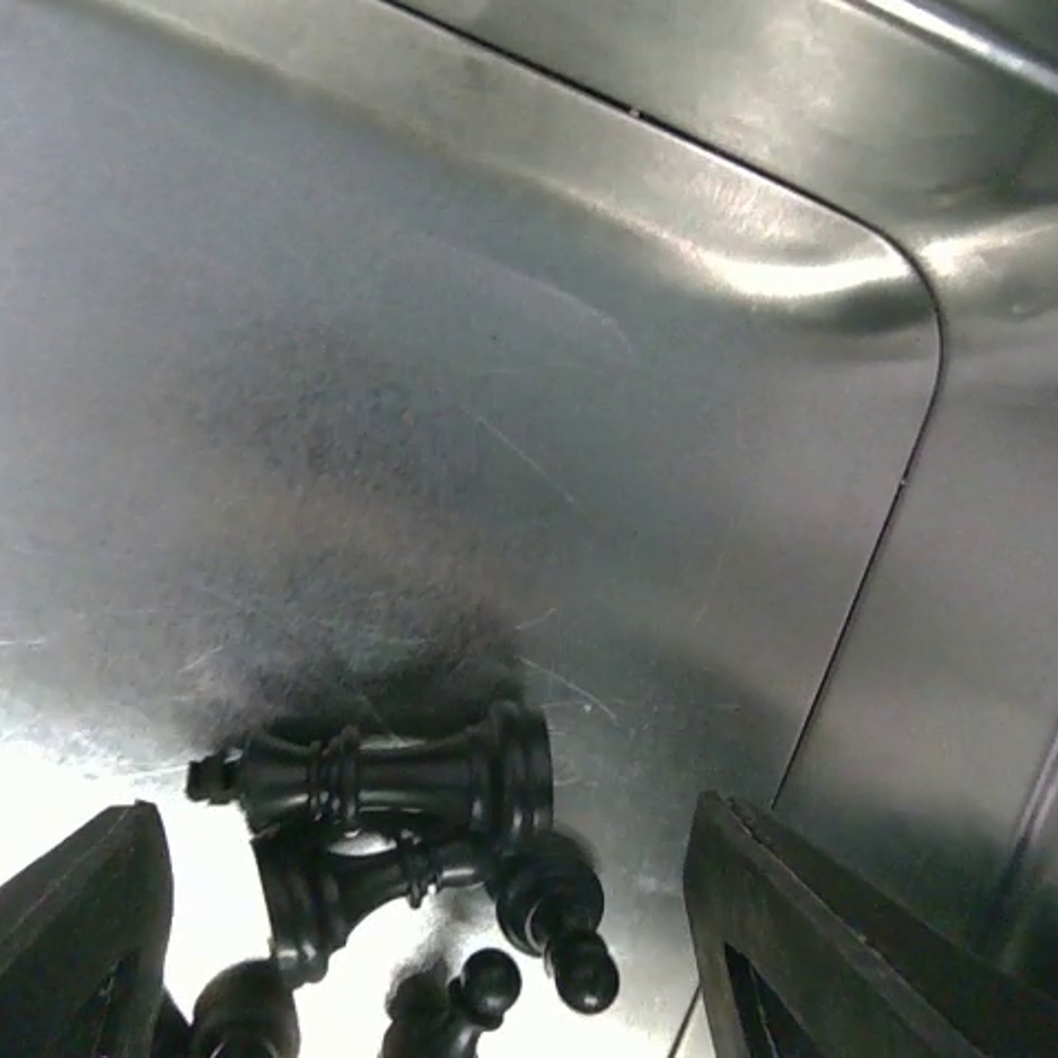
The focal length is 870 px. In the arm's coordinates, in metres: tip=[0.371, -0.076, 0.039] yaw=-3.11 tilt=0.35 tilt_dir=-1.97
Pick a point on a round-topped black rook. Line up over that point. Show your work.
Round-topped black rook: at (320, 891)
Going straight down, the gripper lands at: (413, 799)
Gap right in the picture ≈ -0.012 m
Gap up in the picture ≈ -0.011 m
Picture right, in the arm's axes = (cos(yaw), sin(yaw)) = (cos(-3.11), sin(-3.11)) = (-1.000, -0.032)
Picture up, in the arm's axes = (-sin(yaw), cos(yaw)) = (0.032, -1.000)
Move = gap right × picture right + gap up × picture up = -0.012 × (-1.000, -0.032) + (-0.011) × (0.032, -1.000) = (0.012, 0.011) m
Target = tip + move = (0.371, -0.076) + (0.012, 0.011) = (0.383, -0.065) m
Distance to move = √(0.012² + 0.011²) = 0.016 m
Lined up already (within 0.02 m)? 0.016 < 0.02, so yes
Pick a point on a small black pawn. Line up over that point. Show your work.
Small black pawn: at (545, 887)
Going straight down, the gripper lands at: (413, 799)
Gap right in the picture ≈ 0.019 m
Gap up in the picture ≈ -0.018 m
Picture right, in the arm's axes = (cos(yaw), sin(yaw)) = (cos(-3.11), sin(-3.11)) = (-1.000, -0.032)
Picture up, in the arm's axes = (-sin(yaw), cos(yaw)) = (0.032, -1.000)
Move = gap right × picture right + gap up × picture up = 0.019 × (-1.000, -0.032) + (-0.018) × (0.032, -1.000) = (-0.020, 0.017) m
Target = tip + move = (0.371, -0.076) + (-0.020, 0.017) = (0.351, -0.059) m
Distance to move = √((-0.020)² + 0.017²) = 0.026 m
Lined up already (within 0.02 m)? 0.026 ≥ 0.02, so no
